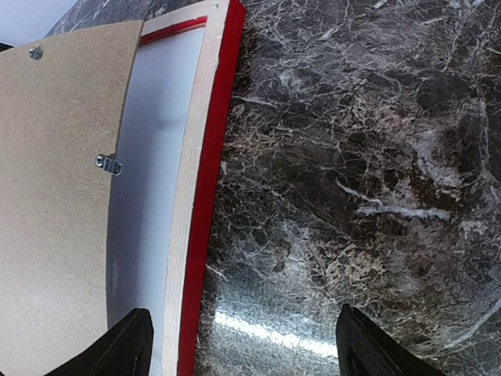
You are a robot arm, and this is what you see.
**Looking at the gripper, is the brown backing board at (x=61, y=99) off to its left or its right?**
Left.

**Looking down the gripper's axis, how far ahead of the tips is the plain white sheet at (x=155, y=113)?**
Approximately 14.0 centimetres.

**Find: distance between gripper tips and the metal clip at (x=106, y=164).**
Approximately 11.5 centimetres.

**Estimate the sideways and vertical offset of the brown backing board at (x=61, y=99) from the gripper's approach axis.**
Left by 12.3 centimetres, then up by 7.9 centimetres.

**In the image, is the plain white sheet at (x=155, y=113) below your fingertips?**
No.

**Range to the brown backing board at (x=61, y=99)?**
Approximately 14.4 centimetres.

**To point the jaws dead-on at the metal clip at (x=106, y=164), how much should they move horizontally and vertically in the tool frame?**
Left by 8.0 centimetres, then up by 3.9 centimetres.

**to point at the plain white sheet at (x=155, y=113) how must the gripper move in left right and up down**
Left by 7.0 centimetres, then up by 5.6 centimetres.

